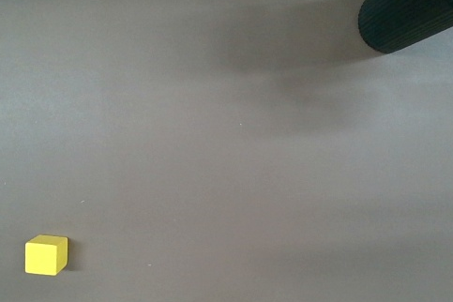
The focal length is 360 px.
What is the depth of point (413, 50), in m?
0.550
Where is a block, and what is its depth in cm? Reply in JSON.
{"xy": [46, 254], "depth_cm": 55.1}
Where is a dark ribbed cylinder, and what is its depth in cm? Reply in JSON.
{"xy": [420, 9], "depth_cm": 39.7}
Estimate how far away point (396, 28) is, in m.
0.459
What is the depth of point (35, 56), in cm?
56.2
